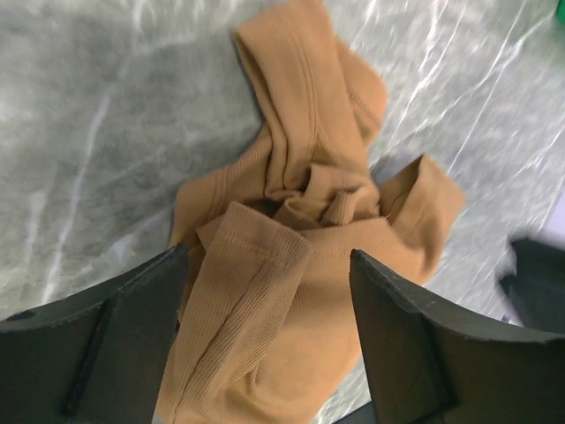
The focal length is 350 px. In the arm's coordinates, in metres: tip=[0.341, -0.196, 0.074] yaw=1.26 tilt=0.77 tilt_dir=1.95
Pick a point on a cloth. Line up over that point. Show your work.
Cloth: pixel (271, 224)
Going straight down, the gripper lands at: (247, 240)
Gap right in the image ~ 0.011 m
Gap up in the image ~ 0.007 m
Image right, in the arm's axes = (cos(yaw), sin(yaw)) = (cos(1.26), sin(1.26)) = (0.306, 0.952)
Image up, in the arm's axes = (-sin(yaw), cos(yaw)) = (-0.952, 0.306)
Move = gap right * image right + gap up * image up = 0.011 * (0.306, 0.952) + 0.007 * (-0.952, 0.306) = (-0.003, 0.013) m
New position = tip + move = (0.341, -0.196) + (-0.003, 0.013) = (0.338, -0.183) m
Length of the move = sqrt((-0.003)**2 + 0.013**2) = 0.013 m
Already lined up (within 0.02 m)? 0.013 < 0.02, so yes
